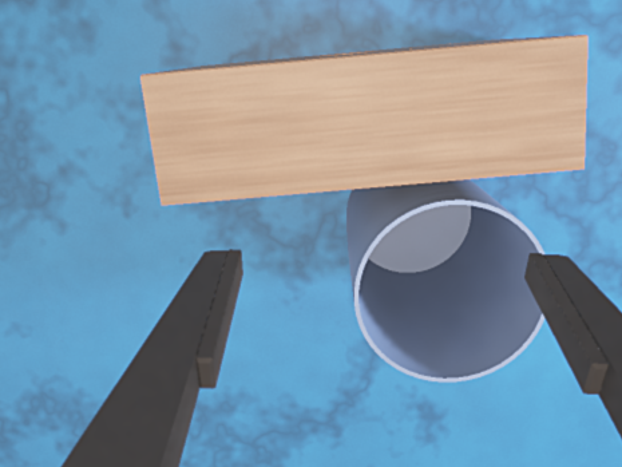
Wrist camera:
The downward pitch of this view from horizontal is 71 degrees.
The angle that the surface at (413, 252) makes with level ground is 0 degrees.
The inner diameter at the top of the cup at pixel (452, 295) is 6.9 cm.
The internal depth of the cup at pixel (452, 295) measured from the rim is 9.7 cm.
